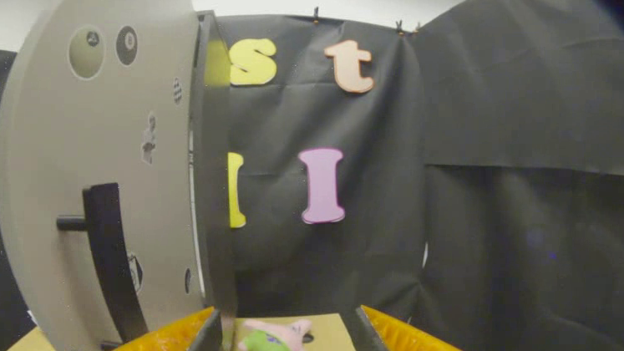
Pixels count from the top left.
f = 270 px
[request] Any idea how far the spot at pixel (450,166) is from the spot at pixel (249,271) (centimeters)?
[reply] ~89.8 cm.
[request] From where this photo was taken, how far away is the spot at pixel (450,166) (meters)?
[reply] ~0.903 m.
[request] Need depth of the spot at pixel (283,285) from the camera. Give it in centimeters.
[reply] ~100.3 cm.
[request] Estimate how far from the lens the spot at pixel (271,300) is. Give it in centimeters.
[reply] ~99.4 cm.
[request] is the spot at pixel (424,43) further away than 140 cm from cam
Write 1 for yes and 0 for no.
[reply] 0
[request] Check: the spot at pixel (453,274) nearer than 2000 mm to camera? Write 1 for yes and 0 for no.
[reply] 1
